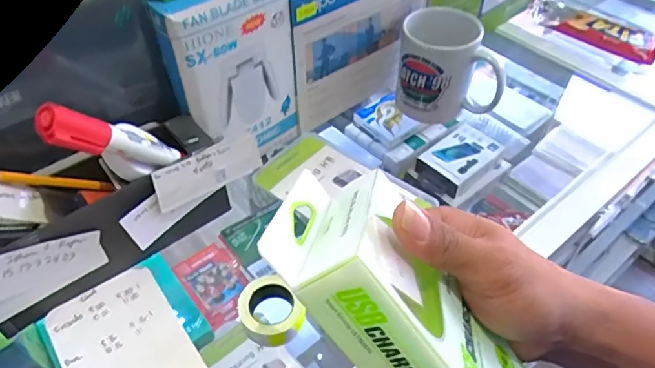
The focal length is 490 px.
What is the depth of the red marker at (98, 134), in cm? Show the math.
Opposite edges: (33, 118), (181, 159)
Actual span parallel to the image plane ~ 10.8 cm
Span in the image = sqrt((181 - 33)**2 + (159 - 118)**2) = 154 px
Depth = focal length * actual span / span in the image = 490 * 10.8 / 154 = 34.4 cm
